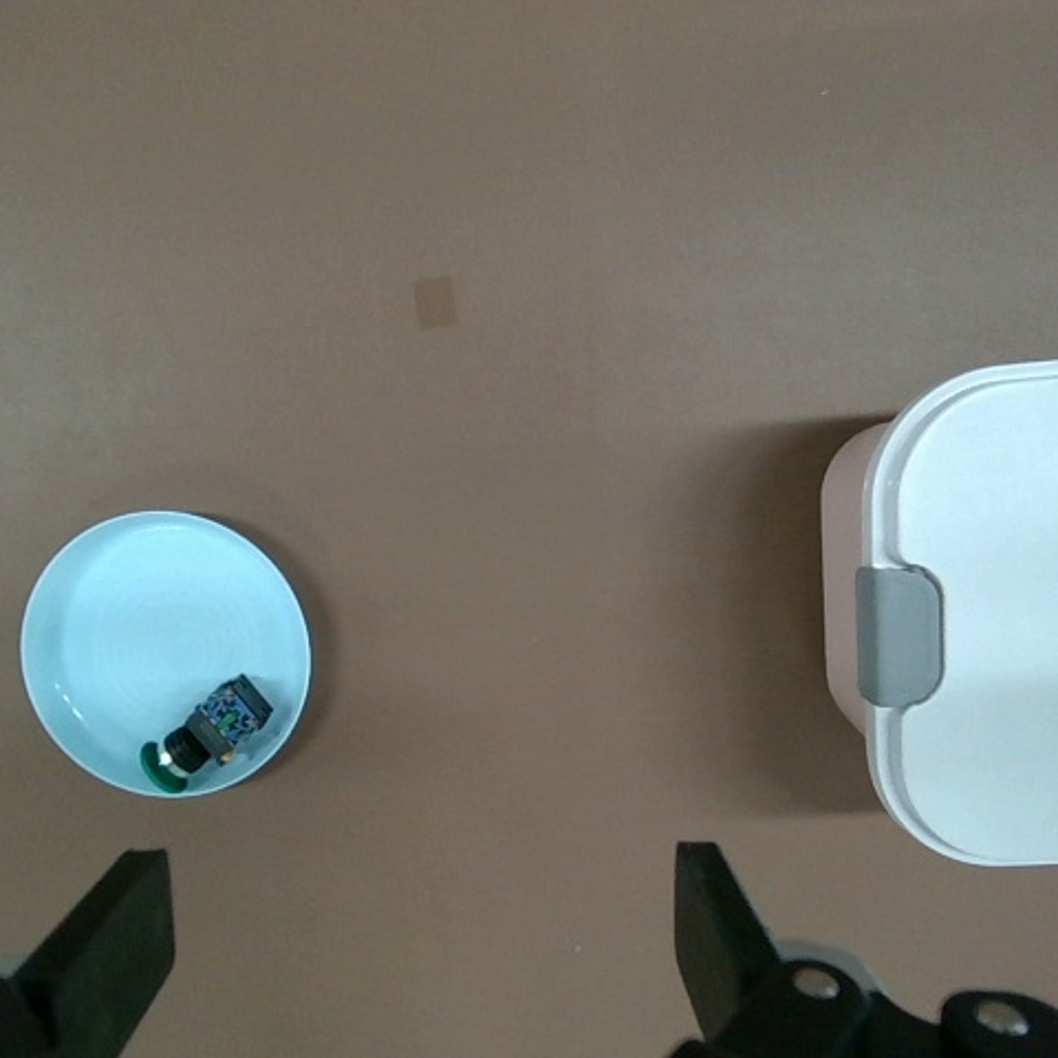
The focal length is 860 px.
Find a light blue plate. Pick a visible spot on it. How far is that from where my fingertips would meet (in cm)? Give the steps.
Where the fingertips would meet: pixel (429, 861), depth ≈ 16.4 cm
Light blue plate: pixel (159, 605), depth ≈ 55.0 cm
Ahead = object depth - fingertip depth = 55.0 - 16.4 = 38.6 cm
Right of the fingertips ≈ -19.8 cm
Down from the fingertips ≈ -1.9 cm
Total distance = sqrt(ahead^2 + right^2 + down^2) = sqrt(38.6^2 + (-19.8)^2 + (-1.9)^2) = 43.4 cm
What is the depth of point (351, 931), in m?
0.575
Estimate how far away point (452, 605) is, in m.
0.548
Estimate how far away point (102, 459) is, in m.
0.544
